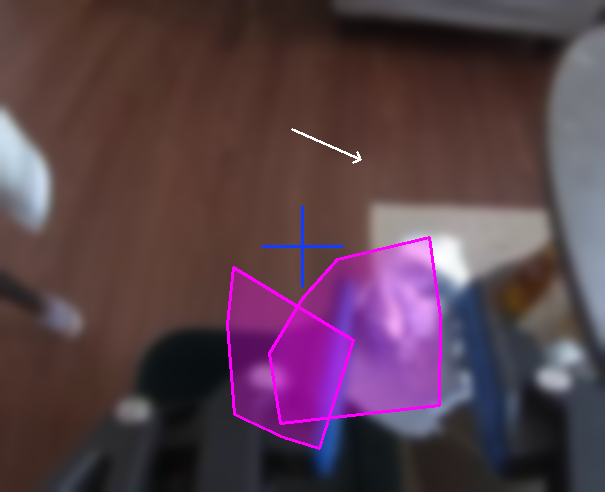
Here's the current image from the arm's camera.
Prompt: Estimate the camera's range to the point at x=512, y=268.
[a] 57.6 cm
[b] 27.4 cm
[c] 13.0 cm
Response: [a] 57.6 cm

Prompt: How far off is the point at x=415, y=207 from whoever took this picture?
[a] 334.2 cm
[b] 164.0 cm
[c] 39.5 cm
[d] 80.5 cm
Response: [d] 80.5 cm

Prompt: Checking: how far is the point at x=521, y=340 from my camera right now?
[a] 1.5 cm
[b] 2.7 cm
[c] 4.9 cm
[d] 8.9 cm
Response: [d] 8.9 cm

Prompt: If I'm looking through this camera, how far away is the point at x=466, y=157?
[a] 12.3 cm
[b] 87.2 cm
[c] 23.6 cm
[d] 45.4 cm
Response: [b] 87.2 cm

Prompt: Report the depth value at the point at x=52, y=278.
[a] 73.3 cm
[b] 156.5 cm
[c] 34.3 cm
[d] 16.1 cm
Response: [a] 73.3 cm

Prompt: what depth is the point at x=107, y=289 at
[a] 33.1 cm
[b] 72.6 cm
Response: [b] 72.6 cm

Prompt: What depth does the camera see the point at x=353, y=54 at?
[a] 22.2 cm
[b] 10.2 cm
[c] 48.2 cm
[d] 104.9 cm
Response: [d] 104.9 cm

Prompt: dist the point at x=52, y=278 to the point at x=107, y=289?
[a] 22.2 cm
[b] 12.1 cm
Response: [b] 12.1 cm

